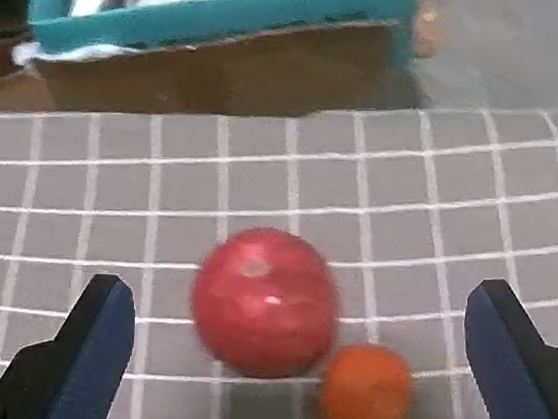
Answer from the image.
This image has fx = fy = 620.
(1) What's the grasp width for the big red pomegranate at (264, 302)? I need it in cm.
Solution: It measures about 6.6 cm.
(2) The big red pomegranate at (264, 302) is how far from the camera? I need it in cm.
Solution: 26.1 cm.
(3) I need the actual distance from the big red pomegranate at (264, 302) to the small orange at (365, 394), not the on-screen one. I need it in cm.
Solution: About 6.1 cm apart.
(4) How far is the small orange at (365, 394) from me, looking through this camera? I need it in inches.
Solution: It's about 10.1 in away.
